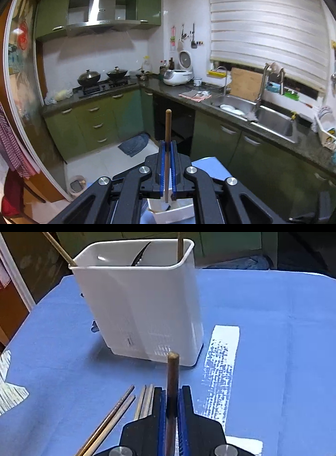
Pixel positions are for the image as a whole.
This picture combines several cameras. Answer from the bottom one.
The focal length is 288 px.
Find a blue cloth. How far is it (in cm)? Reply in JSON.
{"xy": [286, 348], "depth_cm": 37.1}
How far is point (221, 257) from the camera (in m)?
1.858
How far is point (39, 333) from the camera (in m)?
0.510
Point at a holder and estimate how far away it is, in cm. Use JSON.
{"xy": [141, 306], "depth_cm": 32.6}
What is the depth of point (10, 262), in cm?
113.2
